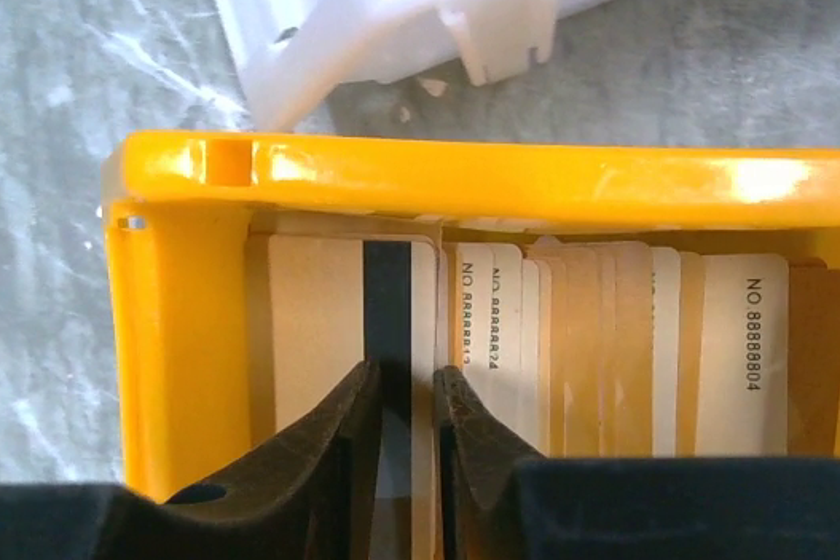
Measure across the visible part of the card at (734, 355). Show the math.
Physical size ≈ 1.9 cm
Edge pixels: (699, 355), (786, 356)
Size in the image = √((786 − 699)² + (356 − 355)²) = 87 px
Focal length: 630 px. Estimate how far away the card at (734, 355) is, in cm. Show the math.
Distance from the camera = focal length × physical size ÷ size in the image = 630 × 1.9 ÷ 87 = 13.8 cm
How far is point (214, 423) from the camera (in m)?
0.136
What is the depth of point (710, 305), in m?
0.139
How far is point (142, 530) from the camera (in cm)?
3.6
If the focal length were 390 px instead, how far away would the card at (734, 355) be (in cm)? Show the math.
Distance from the camera = focal length × physical size ÷ size in the image = 390 × 1.9 ÷ 87 = 8.5 cm
